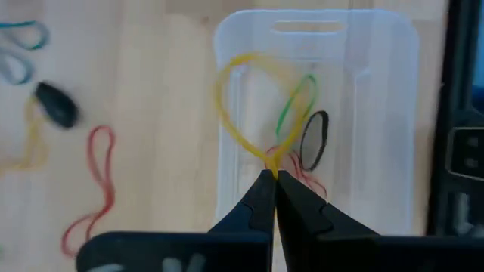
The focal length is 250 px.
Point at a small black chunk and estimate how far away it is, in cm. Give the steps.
Position in the image: (61, 109)
Opposite edges: (37, 86), (75, 123)
Apparent span = √((75 − 37)² + (123 − 86)²) = 53 px
Real span ≈ 5.2 cm
Depth = focal length × real span / apparent span = 250 × 5.2 / 53 = 24.5 cm
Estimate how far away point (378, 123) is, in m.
0.241
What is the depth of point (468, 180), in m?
0.209
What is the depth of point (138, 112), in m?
0.260
